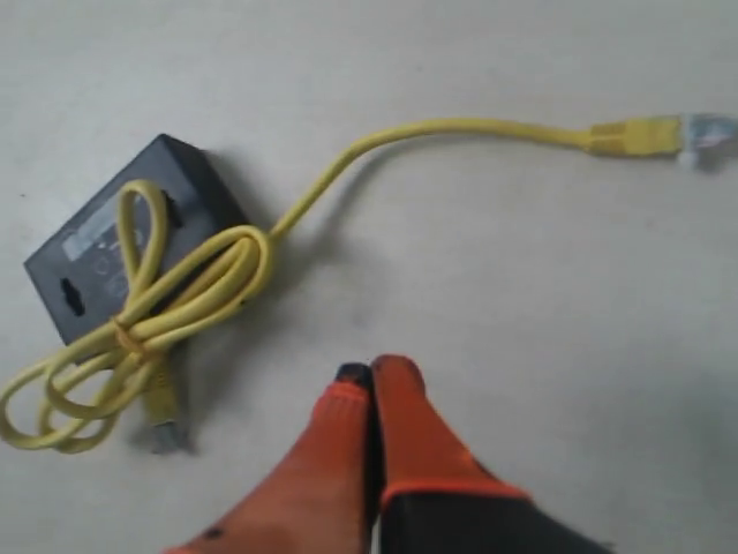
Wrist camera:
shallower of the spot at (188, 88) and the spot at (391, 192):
The spot at (391, 192).
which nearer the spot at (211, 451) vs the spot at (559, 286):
The spot at (559, 286).
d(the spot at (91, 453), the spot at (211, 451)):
6 centimeters.
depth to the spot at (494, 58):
20 centimeters.
